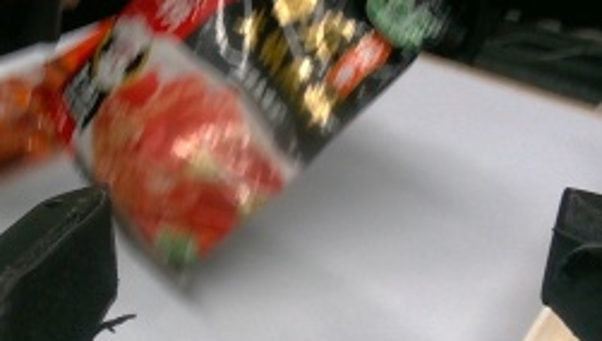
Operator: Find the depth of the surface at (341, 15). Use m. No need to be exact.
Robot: Roughly 0.27m from the viewpoint.
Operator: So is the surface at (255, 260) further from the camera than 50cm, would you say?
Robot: no
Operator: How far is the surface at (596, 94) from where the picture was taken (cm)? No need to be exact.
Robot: I'd say 175cm.
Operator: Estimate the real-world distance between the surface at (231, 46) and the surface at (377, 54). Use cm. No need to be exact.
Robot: It comes to 8cm.
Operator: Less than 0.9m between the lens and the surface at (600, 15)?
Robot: no
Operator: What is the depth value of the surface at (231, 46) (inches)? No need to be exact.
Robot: It's roughly 11in from the lens.
